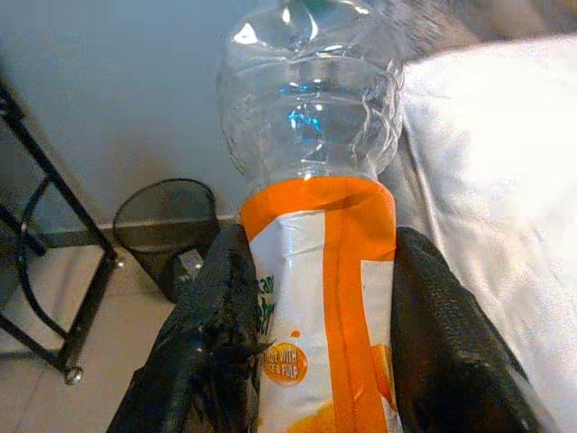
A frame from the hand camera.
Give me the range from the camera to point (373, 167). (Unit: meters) 0.089
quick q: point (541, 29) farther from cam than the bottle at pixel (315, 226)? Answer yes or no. yes
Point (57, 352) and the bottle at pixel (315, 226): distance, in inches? 38.8
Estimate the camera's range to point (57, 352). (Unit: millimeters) 834
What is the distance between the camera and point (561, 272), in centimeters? 25.4
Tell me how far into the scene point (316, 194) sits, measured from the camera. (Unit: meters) 0.075
